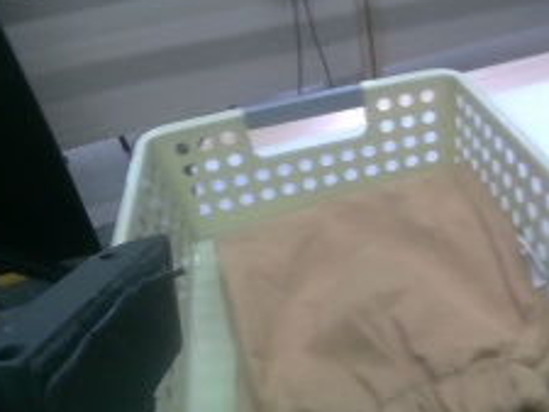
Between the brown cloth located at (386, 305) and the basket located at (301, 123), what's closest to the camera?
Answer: the brown cloth
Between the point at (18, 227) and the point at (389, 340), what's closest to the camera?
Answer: the point at (389, 340)
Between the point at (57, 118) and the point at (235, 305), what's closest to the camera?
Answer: the point at (235, 305)
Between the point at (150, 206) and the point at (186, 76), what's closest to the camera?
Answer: the point at (150, 206)
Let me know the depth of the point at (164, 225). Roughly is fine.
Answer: 327 millimeters
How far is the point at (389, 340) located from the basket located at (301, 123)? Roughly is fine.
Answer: 181 millimeters
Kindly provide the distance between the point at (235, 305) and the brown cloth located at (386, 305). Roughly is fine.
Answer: 81 millimeters
